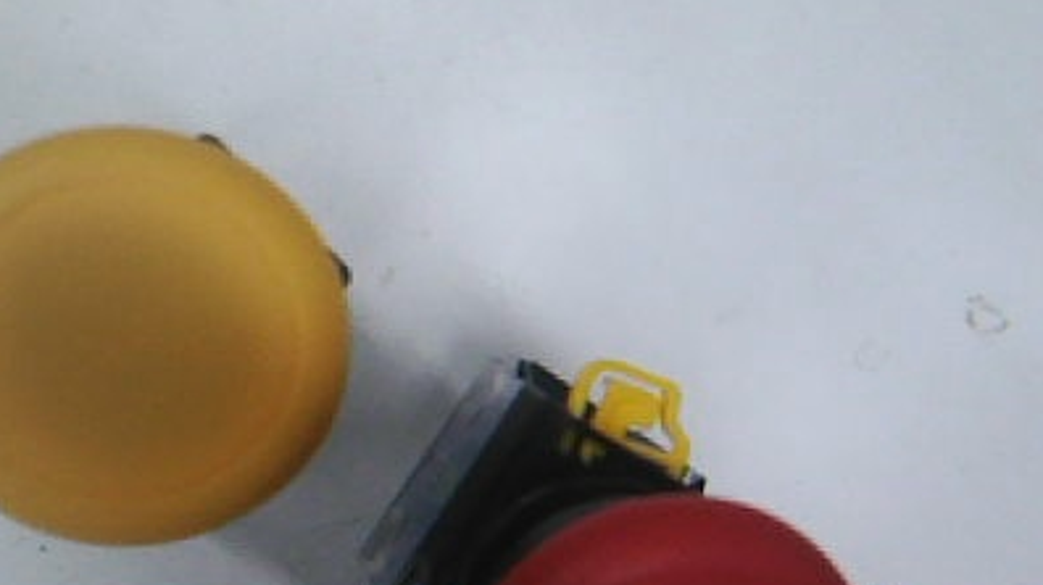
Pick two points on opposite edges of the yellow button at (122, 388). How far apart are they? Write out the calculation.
Real span ≈ 3.8 cm
Opposite edges: (122, 127), (122, 541)
Span in the image = 541 - 127 = 414 px
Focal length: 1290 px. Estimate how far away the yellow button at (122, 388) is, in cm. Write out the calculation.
Distance from the camera = focal length * real span / span in the image = 1290 * 3.8 / 414 = 11.8 cm
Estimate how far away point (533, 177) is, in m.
0.21
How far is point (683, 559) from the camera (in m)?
0.11
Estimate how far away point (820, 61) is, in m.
0.22
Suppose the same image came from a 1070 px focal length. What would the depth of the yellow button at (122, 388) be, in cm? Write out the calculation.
Distance from the camera = focal length * real span / span in the image = 1070 * 3.8 / 414 = 9.8 cm
